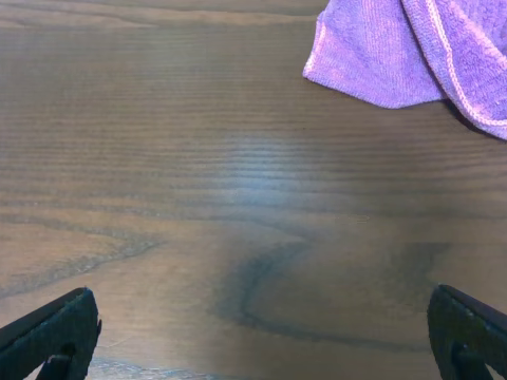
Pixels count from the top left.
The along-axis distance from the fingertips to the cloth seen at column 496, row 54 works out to 138 mm.
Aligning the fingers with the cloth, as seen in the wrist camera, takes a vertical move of 60 mm up.
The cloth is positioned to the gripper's right.
